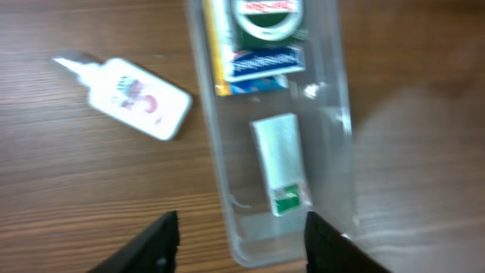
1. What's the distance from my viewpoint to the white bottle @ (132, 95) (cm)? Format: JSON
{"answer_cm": 28.0}
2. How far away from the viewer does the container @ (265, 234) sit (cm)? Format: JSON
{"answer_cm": 33.6}
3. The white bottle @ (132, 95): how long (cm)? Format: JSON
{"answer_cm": 15.7}
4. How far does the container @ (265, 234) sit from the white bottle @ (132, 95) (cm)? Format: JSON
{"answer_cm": 24.7}
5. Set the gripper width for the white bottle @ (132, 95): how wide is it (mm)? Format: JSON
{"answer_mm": 65}
